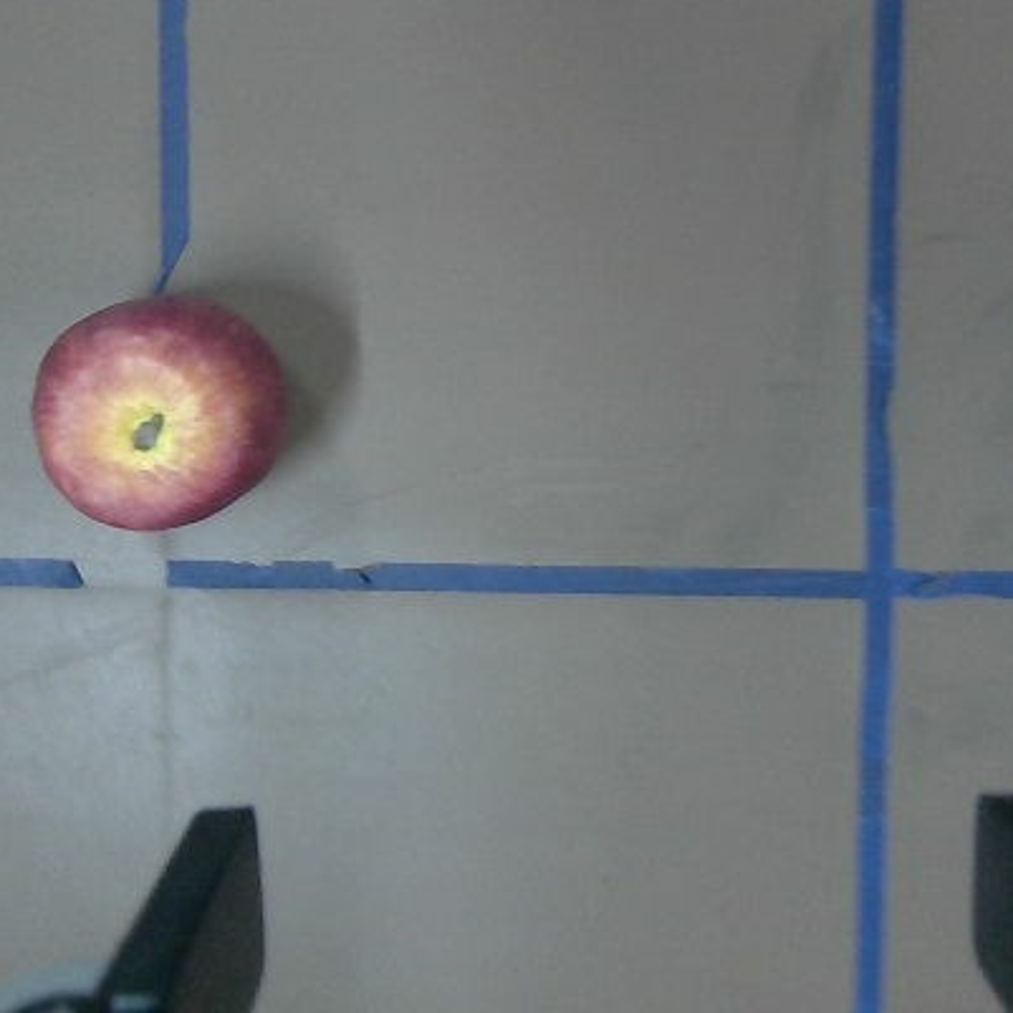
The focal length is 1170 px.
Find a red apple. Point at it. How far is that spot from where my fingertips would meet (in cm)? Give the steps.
Where the fingertips would meet: pixel (610, 833), depth ≈ 16.0 cm
Red apple: pixel (160, 395), depth ≈ 35.7 cm
Forward = object depth − fingertip depth = 35.7 − 16.0 = 19.7 cm
Right of the fingertips ≈ -12.2 cm
Down from the fingertips ≈ -6.3 cm
Distance = √(forward² + right² + down²) = √(19.7² + (-12.2)² + (-6.3)²) = 24.0 cm
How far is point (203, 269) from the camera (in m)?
0.405
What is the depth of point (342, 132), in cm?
39.9
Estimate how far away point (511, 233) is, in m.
0.400
